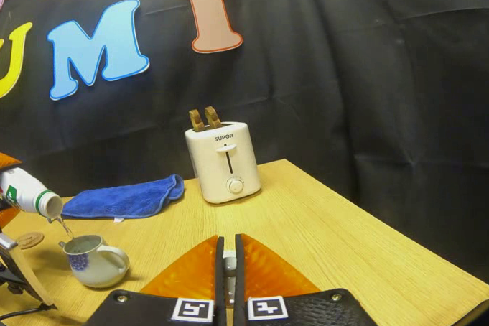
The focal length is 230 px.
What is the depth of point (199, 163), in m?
0.447
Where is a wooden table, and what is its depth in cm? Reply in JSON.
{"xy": [336, 262], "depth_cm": 19.1}
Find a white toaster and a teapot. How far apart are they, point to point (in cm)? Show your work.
White toaster: pixel (221, 162), depth ≈ 43.7 cm
Teapot: pixel (95, 262), depth ≈ 19.8 cm
Difference in the image plane ≈ 18.1 cm
Depth difference = 43.7 − 19.8 = 23.9 cm
Straight-line distance = √(difference in the image plane² + depth difference²) = √(18.1² + 23.9²) = 30.0 cm
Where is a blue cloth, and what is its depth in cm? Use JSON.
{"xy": [120, 197], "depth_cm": 49.3}
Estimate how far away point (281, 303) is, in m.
0.062
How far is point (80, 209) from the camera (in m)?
0.461
